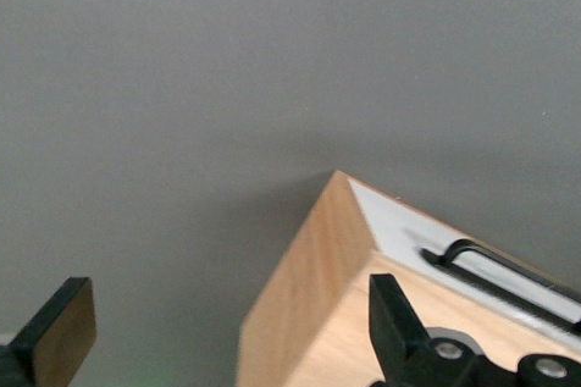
Query: side-to-side offset of the black bar handle at pixel (442, 261) from fingertips
(Unit: mm) Format: JSON Use signs: + is left.
Result: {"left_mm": -175}
Query: Would the gripper still be short of the black bar handle at pixel (442, 261) after advancing 600 millimetres in the direction it points? Format: JSON
Result: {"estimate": false}
